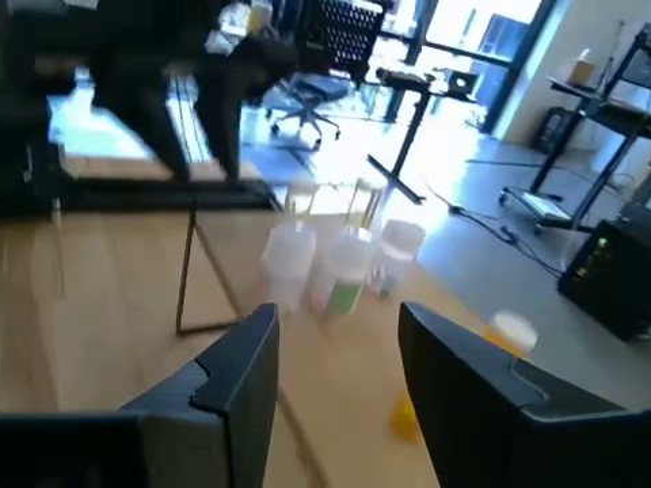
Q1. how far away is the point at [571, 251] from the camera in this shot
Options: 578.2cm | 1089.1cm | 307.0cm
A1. 307.0cm

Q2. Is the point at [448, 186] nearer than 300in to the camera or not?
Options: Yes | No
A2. Yes

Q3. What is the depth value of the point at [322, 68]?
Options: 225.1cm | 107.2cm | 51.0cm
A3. 225.1cm

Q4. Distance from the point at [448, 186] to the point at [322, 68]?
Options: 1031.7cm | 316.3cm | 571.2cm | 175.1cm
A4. 175.1cm

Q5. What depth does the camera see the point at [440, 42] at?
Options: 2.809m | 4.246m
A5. 4.246m

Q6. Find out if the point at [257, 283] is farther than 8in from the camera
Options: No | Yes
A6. Yes

